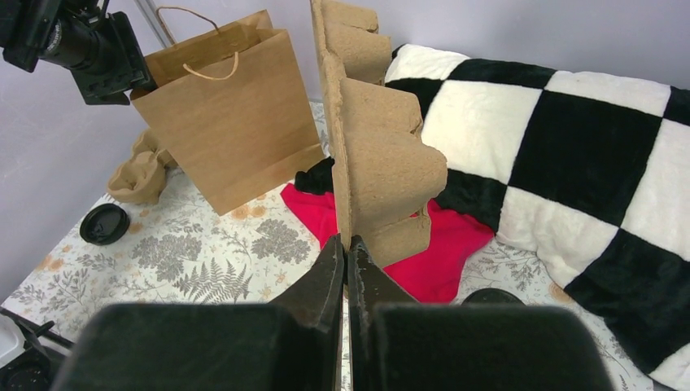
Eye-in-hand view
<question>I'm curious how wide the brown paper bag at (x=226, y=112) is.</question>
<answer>25.6 centimeters</answer>
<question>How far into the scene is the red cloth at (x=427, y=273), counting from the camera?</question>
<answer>56.7 centimeters</answer>
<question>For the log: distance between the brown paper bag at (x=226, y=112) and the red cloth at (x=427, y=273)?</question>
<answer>42.6 centimeters</answer>
